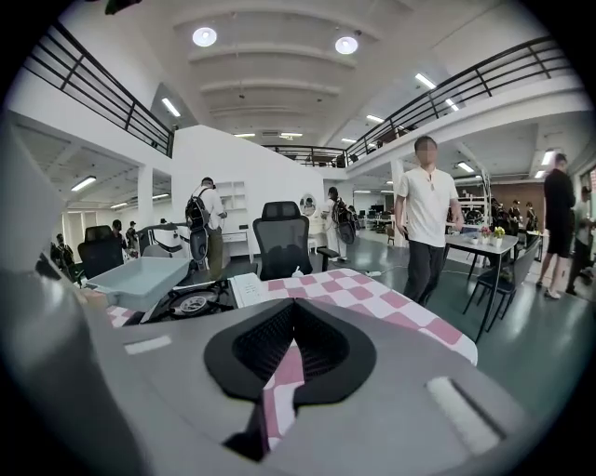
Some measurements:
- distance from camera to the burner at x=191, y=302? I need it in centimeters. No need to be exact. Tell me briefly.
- The burner at x=191, y=302 lies at roughly 28cm from the camera.
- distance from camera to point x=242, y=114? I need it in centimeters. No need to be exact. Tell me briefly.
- Point x=242, y=114 lies at roughly 530cm from the camera.
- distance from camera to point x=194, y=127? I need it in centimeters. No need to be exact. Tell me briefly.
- Point x=194, y=127 lies at roughly 274cm from the camera.
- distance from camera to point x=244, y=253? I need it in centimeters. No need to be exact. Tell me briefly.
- Point x=244, y=253 lies at roughly 345cm from the camera.
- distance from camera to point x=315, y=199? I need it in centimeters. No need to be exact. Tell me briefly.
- Point x=315, y=199 lies at roughly 361cm from the camera.
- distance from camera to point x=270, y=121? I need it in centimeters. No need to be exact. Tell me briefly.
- Point x=270, y=121 lies at roughly 595cm from the camera.
